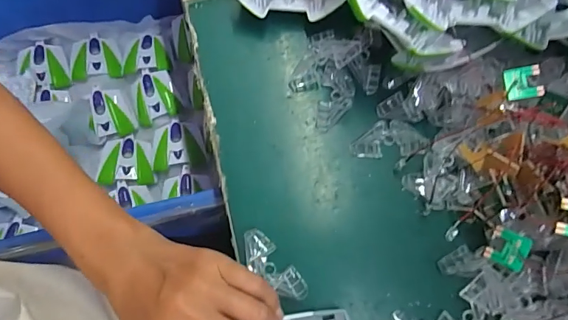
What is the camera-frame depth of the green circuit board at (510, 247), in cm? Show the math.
Opposite edges: (483, 247), (523, 266)
Actual size across the view ≈ 3.2 cm
Size in the image = √((523 − 483)² + (266 − 247)²) = 44 px
Focal length ≈ 410 px
Distance from the camera = focal length × actual size / size in the image = 410 × 3.2 / 44 = 29.8 cm
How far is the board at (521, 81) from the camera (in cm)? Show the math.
Opposite edges: (505, 94), (544, 87)
Actual size across the view ≈ 3.1 cm
Size in the image = √((544 − 505)² + (94 − 87)²) = 40 px
Distance from the camera = focal length × actual size / size in the image = 410 × 3.1 / 40 = 31.8 cm
